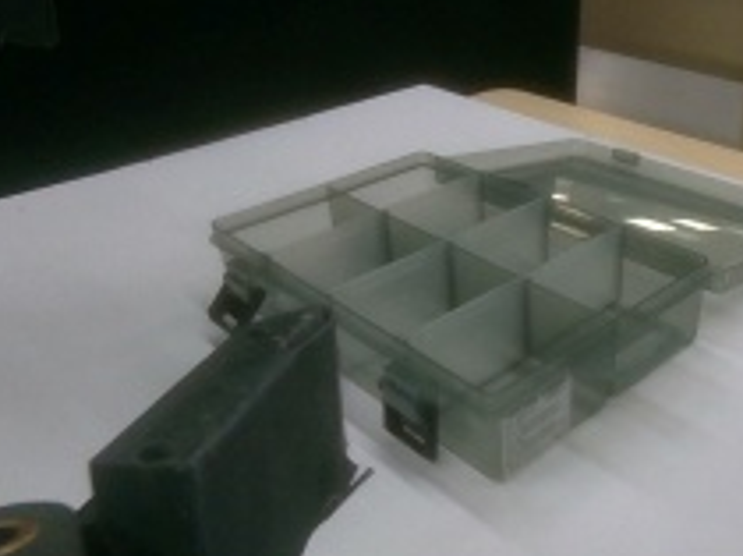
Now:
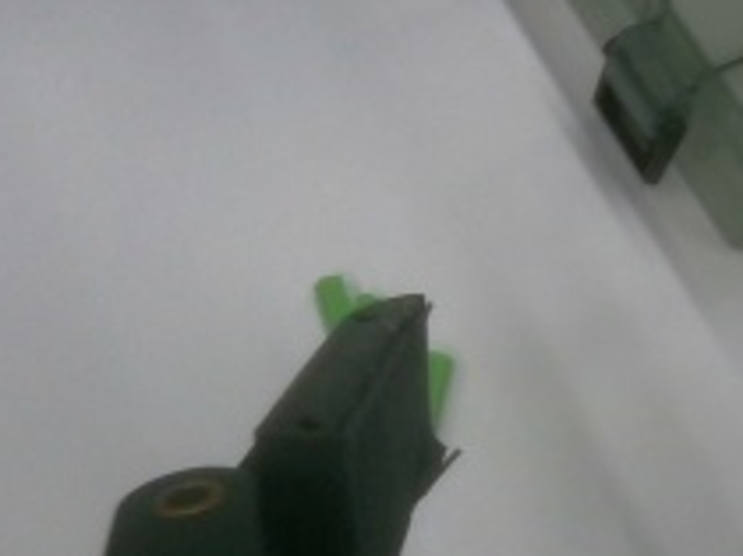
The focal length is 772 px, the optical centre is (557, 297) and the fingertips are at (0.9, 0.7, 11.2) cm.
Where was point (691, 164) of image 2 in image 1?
[451, 435]
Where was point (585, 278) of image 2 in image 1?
[401, 526]
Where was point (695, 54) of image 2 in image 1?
[424, 359]
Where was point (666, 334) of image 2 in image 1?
[466, 542]
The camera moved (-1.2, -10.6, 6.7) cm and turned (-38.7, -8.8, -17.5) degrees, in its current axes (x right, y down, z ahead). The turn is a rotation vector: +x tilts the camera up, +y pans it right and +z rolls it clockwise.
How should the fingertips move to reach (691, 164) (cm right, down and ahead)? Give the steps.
Same point in image 1: (451, 435)
Lens distortion: small
With the camera's turn undone = (451, 435) rotated by (38.7, 8.8, 17.5) degrees = (615, -139)
Parallax in y = -139 − 164 = -303 px
Pixels from centre = -139 − 297 = -436 px
Depth = (focal length × move down − pixels from centre × move ahead) / parallax = (772 × (-10.6) − (-436) × 6.7) / (-303) = (-8183.2 − (-2921.2)) / (-303) = -5262 / (-303) = 17.4 cm
Right of the camera = (x − centre x) × depth / focal length = (691 − 557) × 17.4 / 772 = 3.0 cm
Down from the camera = (y − centre y) × depth / focal length = (164 − 297) × 17.4 / 772 = -3.0 cm
Offset = (right, down, depth) − fingertips = (3.0, -3.0, 17.4) − (0.9, 0.7, 11.2) = (2.1, -3.7, 6.2) cm
Between the fingers? no
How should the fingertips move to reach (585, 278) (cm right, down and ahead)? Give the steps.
Same point in image 1: (401, 526)
Lens distortion: small
With the camera's turn undone = (401, 526) rotated by (38.7, 8.8, 17.5) degrees = (540, -52)
Parallax in y = -52 − 278 = -330 px
Pixels from centre = -52 − 297 = -349 px
Depth = (focal length × move down − pixels from centre × move ahead) / parallax = (772 × (-10.6) − (-349) × 6.7) / (-330) = (-8183.2 − (-2338.3)) / (-330) = -5844.9 / (-330) = 17.7 cm
Right of the camera = (x − centre x) × depth / focal length = (585 − 557) × 17.7 / 772 = 0.6 cm
Down from the camera = (y − centre y) × depth / focal length = (278 − 297) × 17.7 / 772 = -0.4 cm
Offset = (right, down, depth) − fingertips = (0.6, -0.4, 17.7) − (0.9, 0.7, 11.2) = (-0.3, -1.1, 6.5) cm
Between the fingers? no
